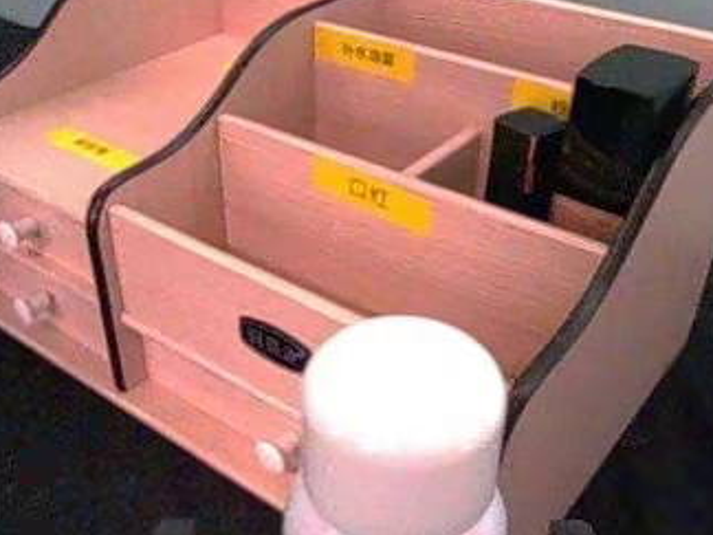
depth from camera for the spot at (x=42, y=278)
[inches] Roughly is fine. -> 14
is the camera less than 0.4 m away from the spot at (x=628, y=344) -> Yes.
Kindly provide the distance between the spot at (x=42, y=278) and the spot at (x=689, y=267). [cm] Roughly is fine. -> 26
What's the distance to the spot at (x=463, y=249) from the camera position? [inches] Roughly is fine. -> 11
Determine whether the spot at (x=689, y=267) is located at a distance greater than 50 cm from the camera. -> No.
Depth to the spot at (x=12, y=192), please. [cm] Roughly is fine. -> 34
